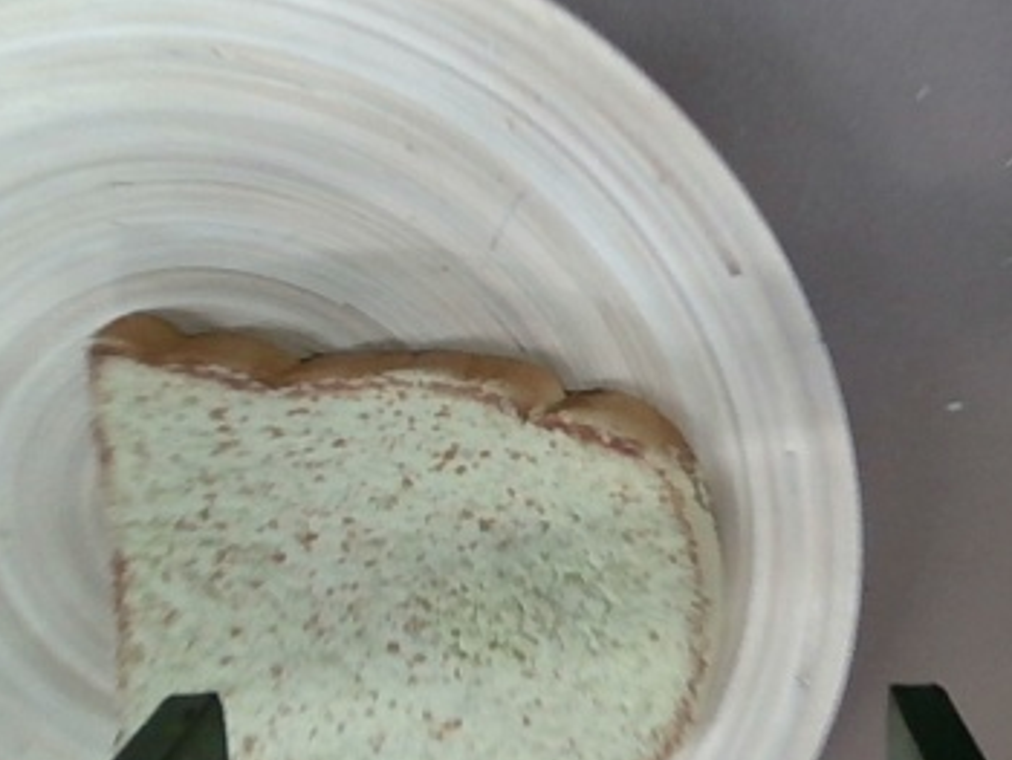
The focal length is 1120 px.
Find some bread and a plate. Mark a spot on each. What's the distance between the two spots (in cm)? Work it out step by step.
Bread: pixel (435, 564), depth ≈ 25.8 cm
Plate: pixel (24, 102), depth ≈ 23.6 cm
Offset across the image ≈ 13.3 cm
Depth offset = 25.8 − 23.6 = 2.2 cm
Total distance = √(offset across the image² + depth offset²) = √(13.3² + 2.2²) = 13.5 cm
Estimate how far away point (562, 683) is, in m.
0.261
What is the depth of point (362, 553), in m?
0.258
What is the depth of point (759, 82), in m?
0.261
